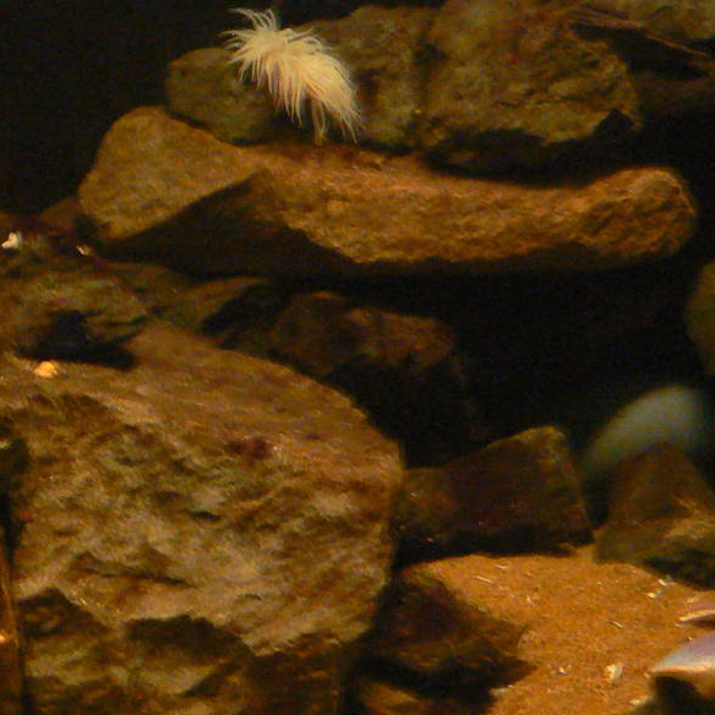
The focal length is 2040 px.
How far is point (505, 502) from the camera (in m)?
1.98
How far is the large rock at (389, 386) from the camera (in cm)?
208.0
